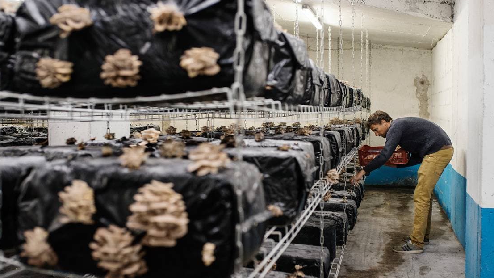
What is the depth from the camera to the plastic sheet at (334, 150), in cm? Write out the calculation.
Edge pixels: (315, 132), (335, 167)
Physical size parallel to the image plane ≈ 34.8 cm
Size in pixels = √((335 - 315)² + (167 - 132)²) = 40 px
Focal length ≈ 430 px
Depth = focal length × physical size / size in pixels = 430 × 34.8 / 40 = 374.1 cm
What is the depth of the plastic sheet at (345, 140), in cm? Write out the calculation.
Edge pixels: (335, 127), (347, 154)
Physical size parallel to the image plane ≈ 32.4 cm
Size in pixels = √((347 - 335)² + (154 - 127)²) = 30 px
Depth = focal length × physical size / size in pixels = 430 × 32.4 / 30 = 464.4 cm
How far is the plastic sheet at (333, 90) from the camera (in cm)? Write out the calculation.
Edge pixels: (332, 74), (331, 107)
Physical size parallel to the image plane ≈ 30.4 cm
Size in pixels = √((332 - 331)² + (107 - 74)²) = 33 px
Depth = focal length × physical size / size in pixels = 430 × 30.4 / 33 = 396.1 cm
